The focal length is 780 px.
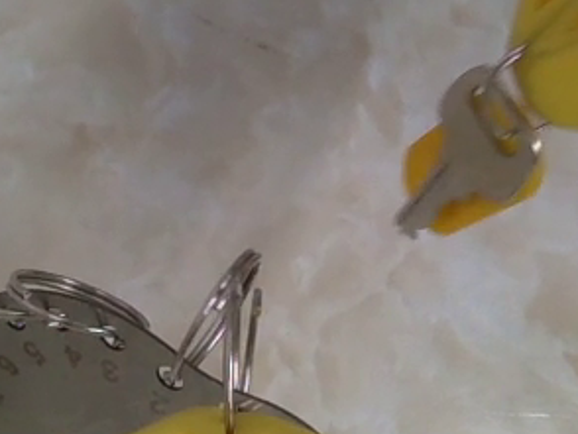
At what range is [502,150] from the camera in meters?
0.147

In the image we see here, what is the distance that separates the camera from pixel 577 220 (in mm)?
296

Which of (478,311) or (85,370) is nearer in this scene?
(85,370)

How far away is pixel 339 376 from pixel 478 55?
150 millimetres

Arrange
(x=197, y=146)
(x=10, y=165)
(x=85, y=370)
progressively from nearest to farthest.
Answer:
(x=85, y=370) → (x=10, y=165) → (x=197, y=146)

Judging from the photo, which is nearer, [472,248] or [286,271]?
[286,271]

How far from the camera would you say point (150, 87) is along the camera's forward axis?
0.906 ft

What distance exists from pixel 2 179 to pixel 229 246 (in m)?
0.078

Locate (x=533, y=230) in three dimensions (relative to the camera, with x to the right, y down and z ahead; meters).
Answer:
(0.088, 0.005, 0.289)

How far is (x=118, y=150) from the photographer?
262 mm

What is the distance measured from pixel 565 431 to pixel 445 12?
0.170 m

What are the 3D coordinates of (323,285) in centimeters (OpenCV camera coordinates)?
(1.1, 2.2, 25.9)

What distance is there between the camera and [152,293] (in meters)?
0.244

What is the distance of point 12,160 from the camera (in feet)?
0.822

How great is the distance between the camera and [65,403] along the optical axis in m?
0.134

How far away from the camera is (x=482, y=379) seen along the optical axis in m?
0.259

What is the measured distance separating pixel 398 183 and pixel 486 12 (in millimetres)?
100

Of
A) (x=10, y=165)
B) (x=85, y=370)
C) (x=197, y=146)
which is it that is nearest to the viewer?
(x=85, y=370)

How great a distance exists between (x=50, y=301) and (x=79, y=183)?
130 mm

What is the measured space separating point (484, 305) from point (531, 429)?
0.042 metres

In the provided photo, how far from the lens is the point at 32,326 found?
0.131 m

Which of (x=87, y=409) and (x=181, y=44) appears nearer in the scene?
(x=87, y=409)

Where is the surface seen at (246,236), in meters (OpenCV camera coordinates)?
(-0.015, 0.006, 0.260)
